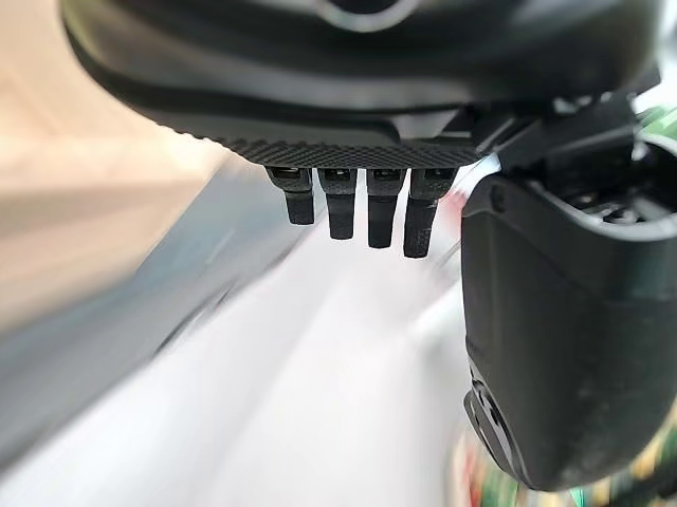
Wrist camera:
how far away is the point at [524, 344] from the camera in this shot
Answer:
The distance between the lens and the point at [524, 344] is 7.0 cm.
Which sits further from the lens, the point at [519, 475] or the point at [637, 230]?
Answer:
Comparing the point at [519, 475] and the point at [637, 230], the more distant object is the point at [519, 475].
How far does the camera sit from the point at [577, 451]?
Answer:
In this image, the depth of the point at [577, 451] is roughly 6.9 cm.
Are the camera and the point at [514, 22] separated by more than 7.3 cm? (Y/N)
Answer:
N
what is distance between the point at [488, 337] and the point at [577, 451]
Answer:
As the crow flies, the point at [488, 337] to the point at [577, 451] is 2.9 cm.
